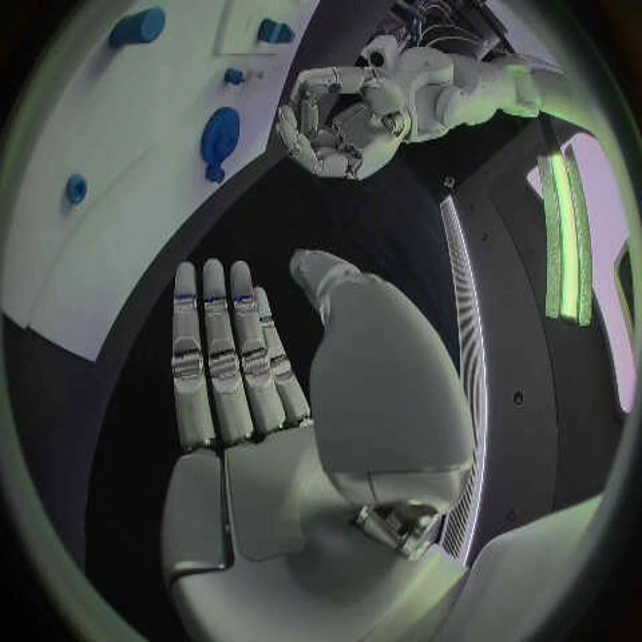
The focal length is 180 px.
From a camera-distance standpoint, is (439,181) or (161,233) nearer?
(161,233)

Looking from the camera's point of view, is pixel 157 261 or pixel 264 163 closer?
pixel 157 261

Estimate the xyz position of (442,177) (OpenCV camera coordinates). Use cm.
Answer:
(176.7, -160.9, 185.5)

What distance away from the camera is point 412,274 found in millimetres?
1130

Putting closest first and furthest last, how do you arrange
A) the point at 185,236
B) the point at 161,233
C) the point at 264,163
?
the point at 161,233
the point at 185,236
the point at 264,163

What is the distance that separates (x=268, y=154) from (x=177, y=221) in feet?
0.833

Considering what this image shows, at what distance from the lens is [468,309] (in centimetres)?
121.4

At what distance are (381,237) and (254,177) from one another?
0.967m

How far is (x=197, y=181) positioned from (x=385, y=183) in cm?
170.2

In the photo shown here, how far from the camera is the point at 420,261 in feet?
4.086

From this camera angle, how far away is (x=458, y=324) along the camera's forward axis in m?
1.273

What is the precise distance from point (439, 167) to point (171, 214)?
9.703 ft

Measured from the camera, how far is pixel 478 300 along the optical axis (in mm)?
1164

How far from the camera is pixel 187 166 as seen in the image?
0.461ft

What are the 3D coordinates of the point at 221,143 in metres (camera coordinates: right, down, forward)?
(-0.106, -0.160, 0.150)

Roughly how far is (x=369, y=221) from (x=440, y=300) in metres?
0.764

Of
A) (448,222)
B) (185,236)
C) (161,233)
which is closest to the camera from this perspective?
(161,233)

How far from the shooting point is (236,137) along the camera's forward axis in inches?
6.43

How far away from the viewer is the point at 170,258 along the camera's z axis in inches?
8.13

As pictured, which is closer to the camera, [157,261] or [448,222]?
[157,261]

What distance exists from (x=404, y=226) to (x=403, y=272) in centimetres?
43.7

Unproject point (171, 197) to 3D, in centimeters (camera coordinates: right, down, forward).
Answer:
(-15.8, -10.9, 14.3)

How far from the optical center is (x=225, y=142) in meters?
0.153
